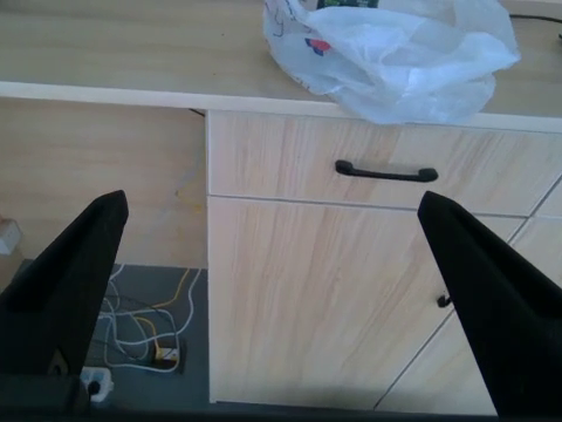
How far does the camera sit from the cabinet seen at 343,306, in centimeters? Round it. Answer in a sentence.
The cabinet seen at 343,306 has a depth from the camera of 70 centimetres.
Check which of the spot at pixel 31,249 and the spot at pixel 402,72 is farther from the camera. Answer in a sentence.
Between the spot at pixel 31,249 and the spot at pixel 402,72, the greater distance from the camera belongs to the spot at pixel 31,249.
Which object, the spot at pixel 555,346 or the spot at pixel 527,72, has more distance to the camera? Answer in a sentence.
Seen from the camera, of the spot at pixel 555,346 and the spot at pixel 527,72 the further one is the spot at pixel 527,72.
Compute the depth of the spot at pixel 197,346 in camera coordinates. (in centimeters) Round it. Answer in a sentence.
The estimated depth of the spot at pixel 197,346 from the camera is 114 centimetres.
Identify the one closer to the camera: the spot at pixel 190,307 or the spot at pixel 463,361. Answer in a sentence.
The spot at pixel 190,307 and the spot at pixel 463,361 differ in depth, and the closer of them is the spot at pixel 463,361.
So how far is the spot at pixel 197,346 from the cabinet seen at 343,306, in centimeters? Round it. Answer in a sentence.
The direct distance between the spot at pixel 197,346 and the cabinet seen at 343,306 works out to 62 centimetres.
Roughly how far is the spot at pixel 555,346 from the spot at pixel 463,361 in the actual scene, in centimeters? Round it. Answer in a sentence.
A straight line from the spot at pixel 555,346 to the spot at pixel 463,361 would be 91 centimetres long.
